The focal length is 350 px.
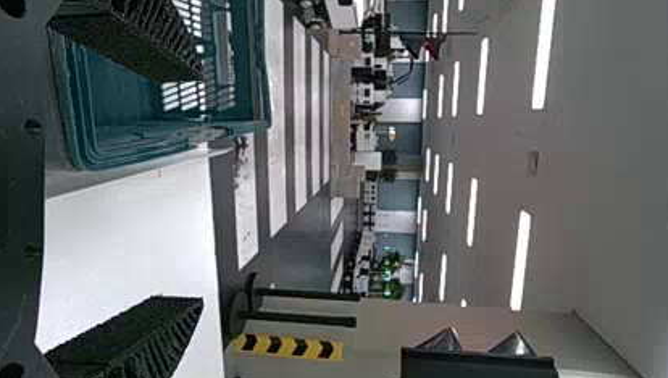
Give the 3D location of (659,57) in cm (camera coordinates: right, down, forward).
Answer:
(200.5, -81.3, 212.4)

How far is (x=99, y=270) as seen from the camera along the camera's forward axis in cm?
39.3

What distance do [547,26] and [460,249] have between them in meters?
4.632

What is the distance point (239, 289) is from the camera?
103.95 inches

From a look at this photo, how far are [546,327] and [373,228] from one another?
882.2 centimetres

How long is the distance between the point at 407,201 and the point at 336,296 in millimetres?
8789

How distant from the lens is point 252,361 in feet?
8.391

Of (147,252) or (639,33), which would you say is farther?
(639,33)

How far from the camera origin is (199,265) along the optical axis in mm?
606

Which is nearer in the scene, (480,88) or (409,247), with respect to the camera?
(480,88)

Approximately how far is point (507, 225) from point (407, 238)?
22.055 feet

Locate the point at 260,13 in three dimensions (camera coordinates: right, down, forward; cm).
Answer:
(-9.0, -21.6, 43.0)

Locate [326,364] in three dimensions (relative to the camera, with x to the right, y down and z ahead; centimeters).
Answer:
(-5.1, 124.2, 246.9)

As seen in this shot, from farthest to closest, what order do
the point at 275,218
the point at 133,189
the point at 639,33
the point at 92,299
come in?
the point at 275,218 → the point at 639,33 → the point at 133,189 → the point at 92,299

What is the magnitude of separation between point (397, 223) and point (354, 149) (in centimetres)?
314.3

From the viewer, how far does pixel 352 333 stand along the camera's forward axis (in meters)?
2.646

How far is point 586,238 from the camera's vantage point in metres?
2.786

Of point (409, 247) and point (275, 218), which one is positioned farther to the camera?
point (409, 247)

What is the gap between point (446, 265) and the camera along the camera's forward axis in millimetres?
8355

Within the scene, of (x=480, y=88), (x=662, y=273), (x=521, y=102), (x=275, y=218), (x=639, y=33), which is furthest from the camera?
(x=480, y=88)

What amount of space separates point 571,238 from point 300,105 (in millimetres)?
3137

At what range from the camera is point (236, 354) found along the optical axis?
2556 millimetres

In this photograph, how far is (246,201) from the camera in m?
2.697
